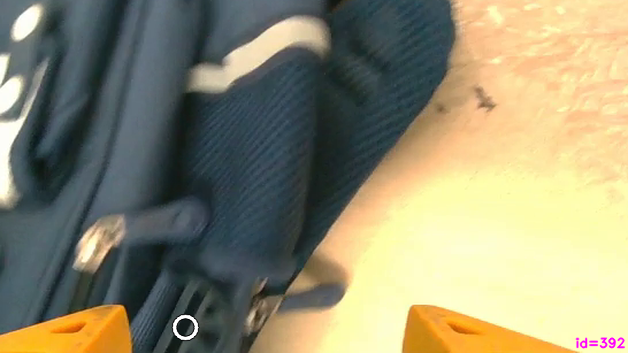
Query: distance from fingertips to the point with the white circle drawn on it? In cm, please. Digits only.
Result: 6.2
